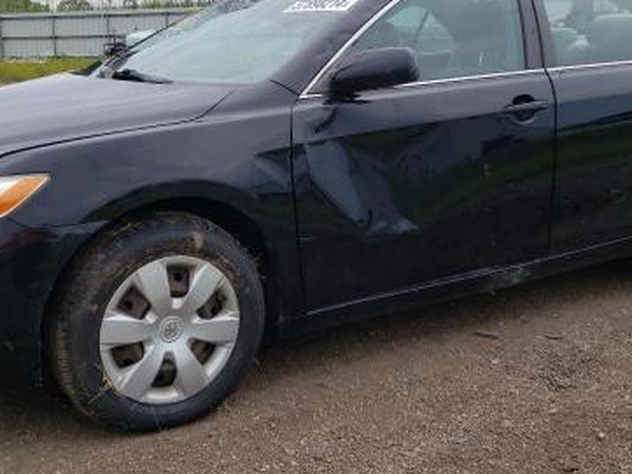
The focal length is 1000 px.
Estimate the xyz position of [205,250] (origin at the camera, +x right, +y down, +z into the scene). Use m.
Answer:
(-0.37, 0.05, 3.33)

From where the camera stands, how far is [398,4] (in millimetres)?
3960

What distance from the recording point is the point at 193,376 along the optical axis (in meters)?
3.37

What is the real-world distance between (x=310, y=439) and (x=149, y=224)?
892 millimetres

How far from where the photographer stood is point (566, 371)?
396 centimetres

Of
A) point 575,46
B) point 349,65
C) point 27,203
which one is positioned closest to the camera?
point 27,203

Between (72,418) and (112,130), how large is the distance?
3.38ft

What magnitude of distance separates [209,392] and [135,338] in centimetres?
36

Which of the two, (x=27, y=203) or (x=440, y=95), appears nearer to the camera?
(x=27, y=203)

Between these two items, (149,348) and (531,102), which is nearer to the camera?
(149,348)

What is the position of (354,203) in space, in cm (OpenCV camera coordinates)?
(14, -12, 366)

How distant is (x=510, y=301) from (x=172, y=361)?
2.07 metres

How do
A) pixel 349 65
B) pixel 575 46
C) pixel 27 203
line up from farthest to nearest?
pixel 575 46, pixel 349 65, pixel 27 203

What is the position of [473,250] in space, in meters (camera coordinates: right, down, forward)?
(0.63, 0.06, 4.04)

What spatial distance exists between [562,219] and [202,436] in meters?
1.87

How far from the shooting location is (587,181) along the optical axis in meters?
4.36

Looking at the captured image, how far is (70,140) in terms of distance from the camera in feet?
10.5

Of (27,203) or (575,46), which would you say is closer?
(27,203)

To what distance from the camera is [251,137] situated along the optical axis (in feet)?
11.3

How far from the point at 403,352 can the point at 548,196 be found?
892mm

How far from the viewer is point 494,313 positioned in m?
4.65

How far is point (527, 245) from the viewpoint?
167 inches

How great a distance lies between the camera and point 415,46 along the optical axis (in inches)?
157
